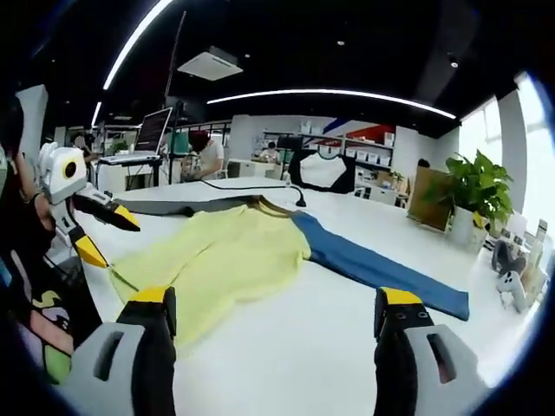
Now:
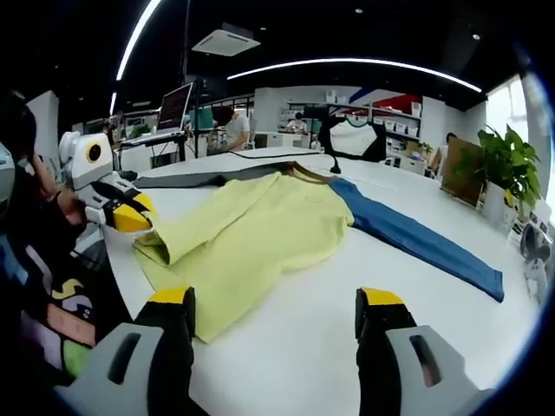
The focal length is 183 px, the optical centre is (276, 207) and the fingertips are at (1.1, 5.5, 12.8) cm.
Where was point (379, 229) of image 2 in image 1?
[335, 262]
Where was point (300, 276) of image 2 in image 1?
[254, 307]
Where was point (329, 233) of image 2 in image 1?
[285, 266]
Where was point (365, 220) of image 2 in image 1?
[322, 254]
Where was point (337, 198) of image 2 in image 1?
[298, 232]
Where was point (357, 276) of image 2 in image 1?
[313, 308]
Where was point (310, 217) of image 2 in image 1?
[269, 250]
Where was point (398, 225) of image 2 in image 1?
[355, 258]
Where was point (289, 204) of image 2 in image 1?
[251, 237]
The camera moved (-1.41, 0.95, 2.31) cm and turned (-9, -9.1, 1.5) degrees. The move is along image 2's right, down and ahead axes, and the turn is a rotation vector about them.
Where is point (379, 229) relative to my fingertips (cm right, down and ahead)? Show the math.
Match in image 1: (335, 262)
Lens distortion: too large to triangulate
Estimated depth ≈ 23.4 cm
Right of the camera ≈ 15.0 cm
Down from the camera ≈ 3.2 cm
From the fingertips = (right, down, depth) - fingertips = (15.0, 3.2, 23.4) - (1.1, 5.5, 12.8) = (13.9, -2.3, 10.6) cm
Is that point where the fingertips would close? no
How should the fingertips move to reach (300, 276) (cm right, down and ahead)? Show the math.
Match in image 1: (254, 307)
Lens distortion: too large to triangulate
Estimated depth ≈ 16.4 cm
Right of the camera ≈ 2.3 cm
Down from the camera ≈ 6.6 cm
From the fingertips = (right, down, depth) - fingertips = (2.3, 6.6, 16.4) - (1.1, 5.5, 12.8) = (1.2, 1.1, 3.6) cm
Is that point where the fingertips would close? no
